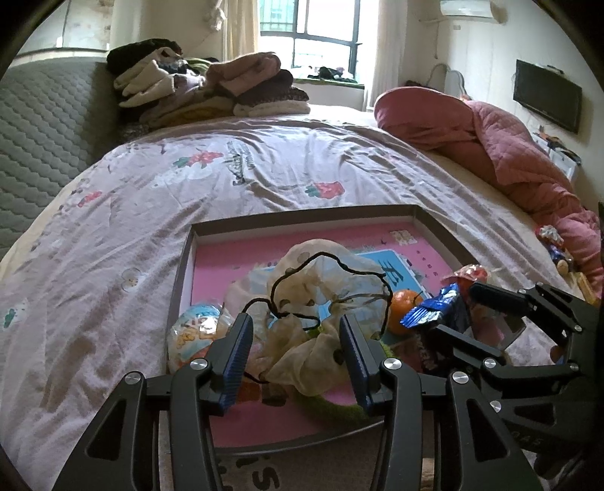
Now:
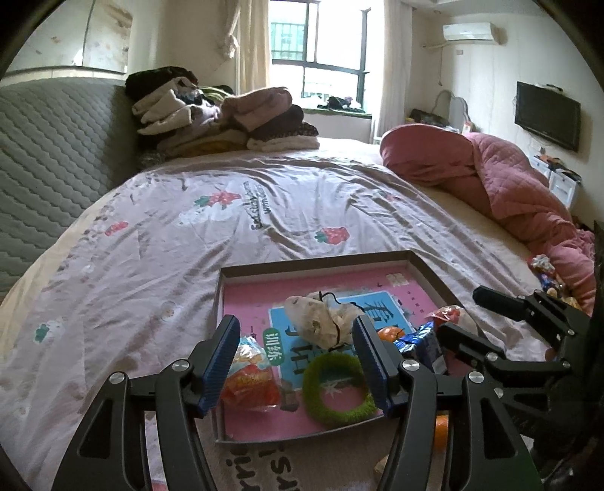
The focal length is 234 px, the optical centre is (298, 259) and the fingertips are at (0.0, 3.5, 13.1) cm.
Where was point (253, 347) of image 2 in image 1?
[220, 319]
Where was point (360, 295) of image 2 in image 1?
[361, 253]
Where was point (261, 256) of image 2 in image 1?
[242, 212]
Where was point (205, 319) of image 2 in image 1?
[172, 287]
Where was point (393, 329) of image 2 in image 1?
[407, 292]
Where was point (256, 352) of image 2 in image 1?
[224, 325]
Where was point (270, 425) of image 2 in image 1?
[249, 426]
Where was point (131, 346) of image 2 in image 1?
[87, 323]
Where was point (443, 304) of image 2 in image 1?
[461, 265]
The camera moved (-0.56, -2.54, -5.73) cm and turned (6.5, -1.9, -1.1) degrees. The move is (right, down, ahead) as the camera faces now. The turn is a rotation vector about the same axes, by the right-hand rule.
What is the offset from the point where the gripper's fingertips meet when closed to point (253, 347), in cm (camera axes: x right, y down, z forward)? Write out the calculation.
In image 1: (220, 319)
Lens distortion: small
Corrected for the turn = (220, 319) rotated by (-6.5, 1.9, 1.1) degrees = (224, 346)
Shift in x = 224 − 253 = -29 px
Pixels from centre = 224 − 298 = -74 px
Depth = (focal length × move right − pixels from centre × move ahead) ÷ shift = (234 × (-0.56) − (-74) × (-5.73)) ÷ (-29) = (-131.04 − 424.02) ÷ (-29) = -555.06 ÷ (-29) = 19.1 cm
Right of the camera ≈ -4.0 cm
Down from the camera ≈ 7.7 cm
From the fingertips = (right, down, depth) − fingertips = (-4.0, 7.7, 19.1) − (0.0, 3.5, 13.1) = (-4.0, 4.2, 6.0) cm
Is that point where the fingertips would close? no
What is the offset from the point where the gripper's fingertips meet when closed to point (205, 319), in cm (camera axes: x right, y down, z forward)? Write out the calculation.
In image 1: (172, 287)
Lens distortion: too large to triangulate
Depth by eye ≈ 26.6 cm
Right of the camera ≈ -11.6 cm
Down from the camera ≈ 7.5 cm
From the fingertips = (right, down, depth) − fingertips = (-11.6, 7.5, 26.6) − (0.0, 3.5, 13.1) = (-11.6, 4.0, 13.5) cm
Is that point where the fingertips would close? no
